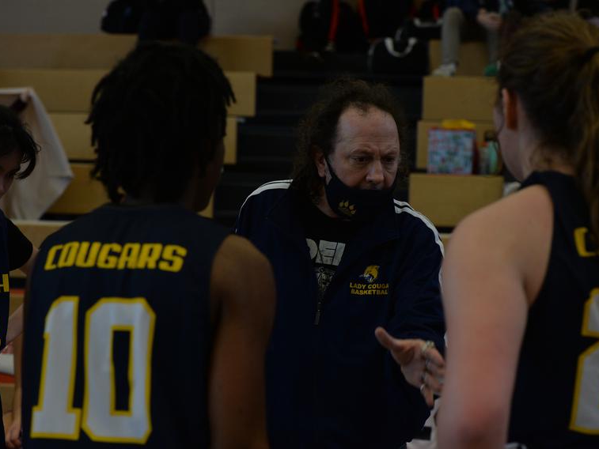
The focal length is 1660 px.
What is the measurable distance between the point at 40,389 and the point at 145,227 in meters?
0.30

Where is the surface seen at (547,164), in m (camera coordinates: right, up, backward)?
(0.38, 0.09, -2.54)

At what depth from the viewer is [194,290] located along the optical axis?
8.19ft

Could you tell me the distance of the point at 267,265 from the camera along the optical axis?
259 cm

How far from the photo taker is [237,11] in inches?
678

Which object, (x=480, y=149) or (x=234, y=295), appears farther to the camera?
(x=480, y=149)

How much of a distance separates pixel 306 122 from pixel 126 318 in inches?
99.9

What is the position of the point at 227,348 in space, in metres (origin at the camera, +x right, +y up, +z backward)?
(-0.11, -0.19, -2.51)

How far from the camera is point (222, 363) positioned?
251cm

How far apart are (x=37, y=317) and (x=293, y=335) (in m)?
1.54

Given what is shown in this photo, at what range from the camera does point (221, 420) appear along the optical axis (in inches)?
98.8

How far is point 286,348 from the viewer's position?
4116 millimetres

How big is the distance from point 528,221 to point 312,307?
5.88ft

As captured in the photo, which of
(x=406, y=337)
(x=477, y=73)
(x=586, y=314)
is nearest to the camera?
(x=586, y=314)

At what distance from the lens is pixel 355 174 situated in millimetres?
4407

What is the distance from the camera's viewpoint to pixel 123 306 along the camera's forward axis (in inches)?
98.8

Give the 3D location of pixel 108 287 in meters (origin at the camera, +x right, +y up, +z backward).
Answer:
(-0.29, -0.10, -2.54)

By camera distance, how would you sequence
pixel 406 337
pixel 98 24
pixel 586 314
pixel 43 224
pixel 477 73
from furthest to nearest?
pixel 98 24
pixel 477 73
pixel 43 224
pixel 406 337
pixel 586 314

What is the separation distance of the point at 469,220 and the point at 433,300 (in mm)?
1713

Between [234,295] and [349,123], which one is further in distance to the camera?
[349,123]

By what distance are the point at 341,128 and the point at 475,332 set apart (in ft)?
7.67

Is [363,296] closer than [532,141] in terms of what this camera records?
No

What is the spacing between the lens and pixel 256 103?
14.4 m
